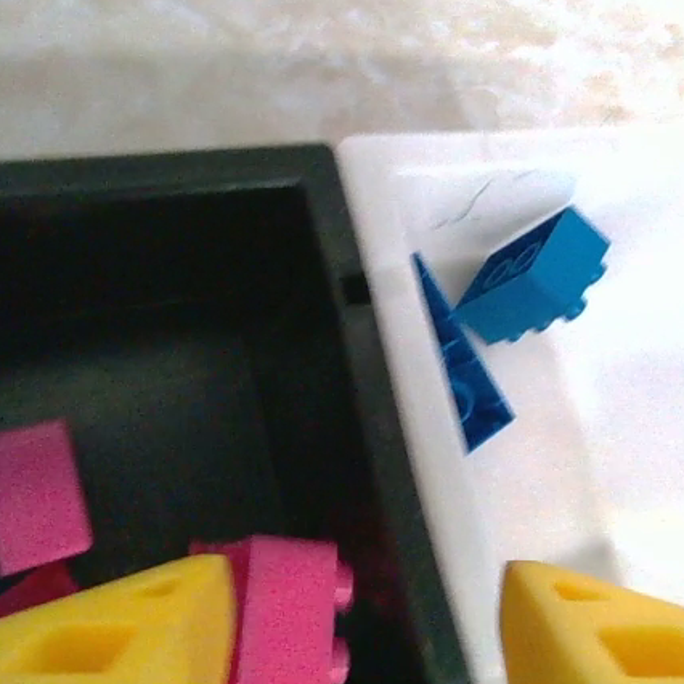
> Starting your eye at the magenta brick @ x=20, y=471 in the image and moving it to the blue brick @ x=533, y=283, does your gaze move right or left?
right
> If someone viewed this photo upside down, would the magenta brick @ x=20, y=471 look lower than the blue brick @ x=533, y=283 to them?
no
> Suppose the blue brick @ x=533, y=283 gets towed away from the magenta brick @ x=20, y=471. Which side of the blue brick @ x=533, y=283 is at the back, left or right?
left
